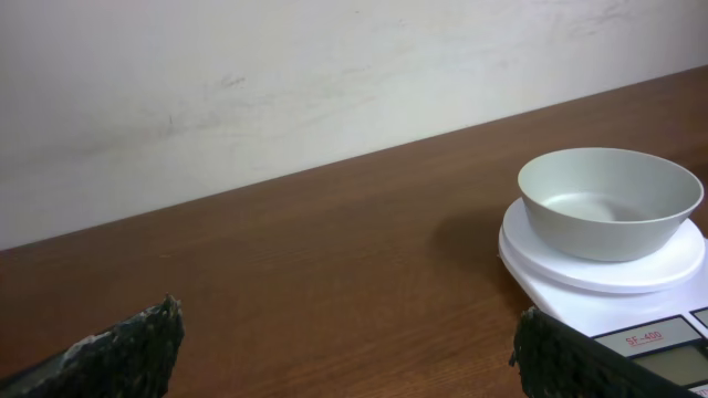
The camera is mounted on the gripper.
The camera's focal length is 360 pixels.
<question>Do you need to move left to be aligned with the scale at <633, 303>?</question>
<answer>No.</answer>
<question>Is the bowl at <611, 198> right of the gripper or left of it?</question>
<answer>Right.</answer>
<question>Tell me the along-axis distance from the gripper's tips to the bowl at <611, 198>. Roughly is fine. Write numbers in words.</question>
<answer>Nine inches.</answer>
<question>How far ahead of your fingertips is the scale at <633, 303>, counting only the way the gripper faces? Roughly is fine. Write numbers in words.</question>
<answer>Five inches.</answer>
